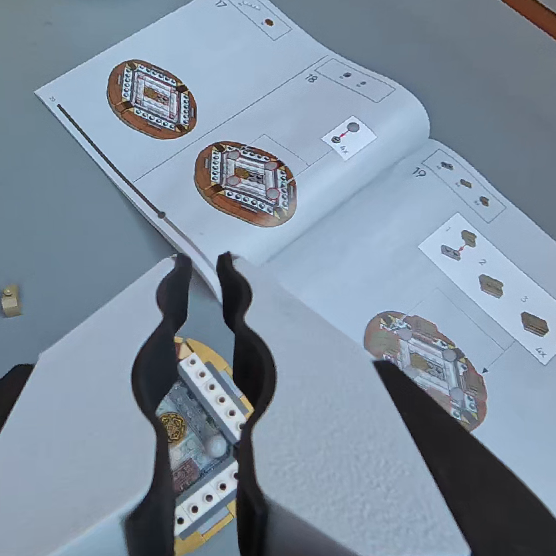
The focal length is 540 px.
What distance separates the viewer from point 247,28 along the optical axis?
1.269 ft

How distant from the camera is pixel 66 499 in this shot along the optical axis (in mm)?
66

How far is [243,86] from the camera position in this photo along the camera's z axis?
0.364 m

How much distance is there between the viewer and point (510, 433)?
28.7 cm

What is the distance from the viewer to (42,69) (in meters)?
0.353

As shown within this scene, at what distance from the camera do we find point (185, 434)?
24.7 cm

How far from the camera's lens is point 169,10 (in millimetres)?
387
